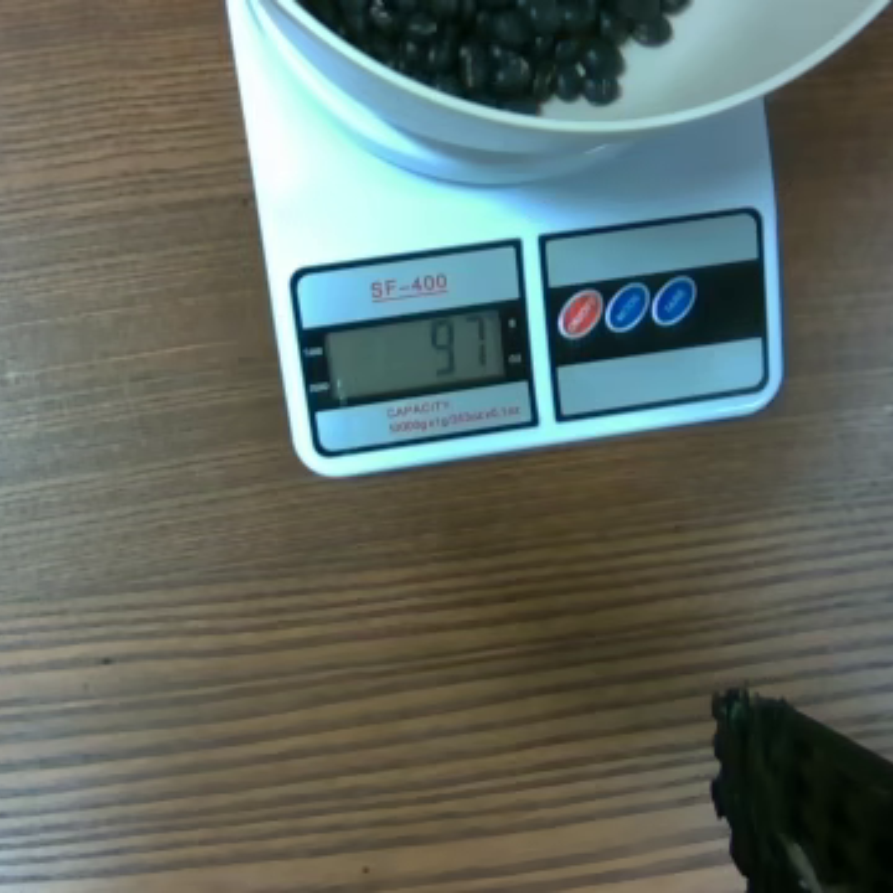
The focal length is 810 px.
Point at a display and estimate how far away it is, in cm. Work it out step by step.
Location: (420, 355)
Endpoints: (330, 368), (500, 343)
Span in pixels = √((500 − 330)² + (368 − 343)²) = 172 px
Real span ≈ 5.1 cm
Depth = focal length × real span / span in pixels = 810 × 5.1 / 172 = 24.0 cm
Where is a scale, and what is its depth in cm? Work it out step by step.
Location: (537, 313)
Endpoints: (264, 242), (770, 167)
Span in pixels = √((770 − 264)² + (242 − 167)²) = 512 px
Real span ≈ 15.1 cm
Depth = focal length × real span / span in pixels = 810 × 15.1 / 512 = 23.9 cm
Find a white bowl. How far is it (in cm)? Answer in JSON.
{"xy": [745, 45], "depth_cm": 18.8}
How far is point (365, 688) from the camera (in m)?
0.262
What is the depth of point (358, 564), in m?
0.260
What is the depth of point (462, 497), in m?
0.260
